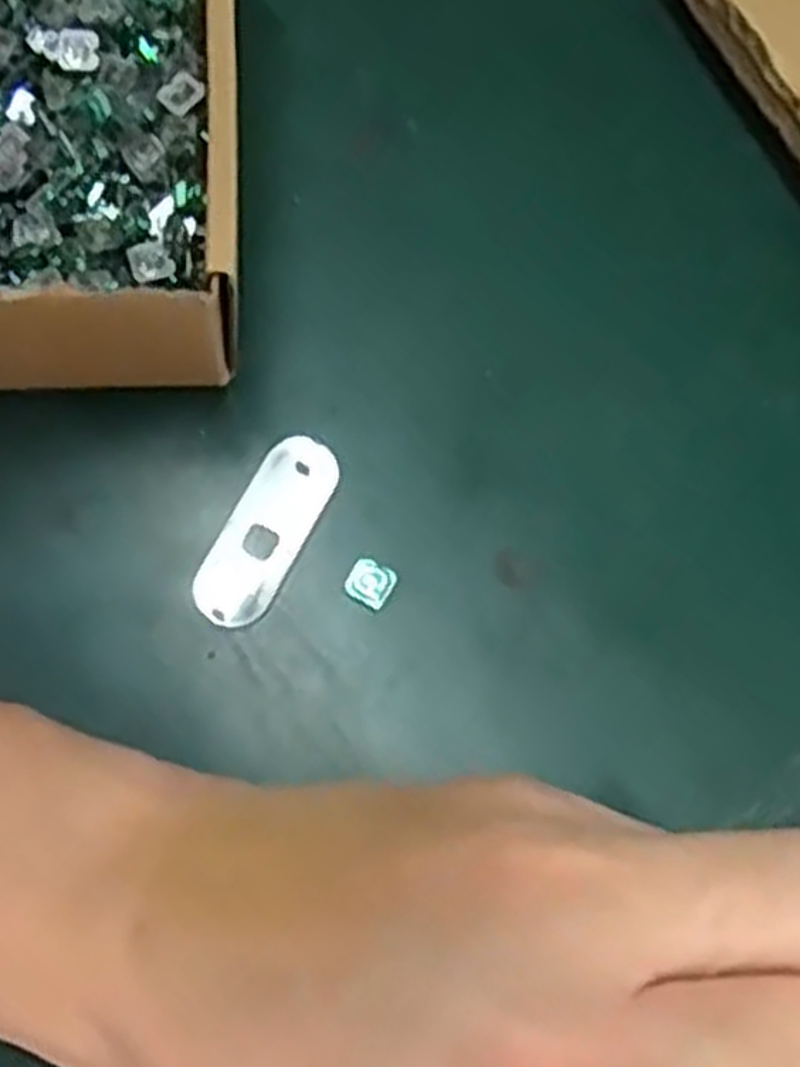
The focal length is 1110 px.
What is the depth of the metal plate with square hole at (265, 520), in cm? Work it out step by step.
Edge pixels: (320, 441), (212, 624)
True size: about 5.0 cm
Apparent size = sqrt((320 - 212)^2 + (624 - 441)^2) = 212 px
Distance from the camera = focal length * true size / apparent size = 1110 * 5.0 / 212 = 26.2 cm
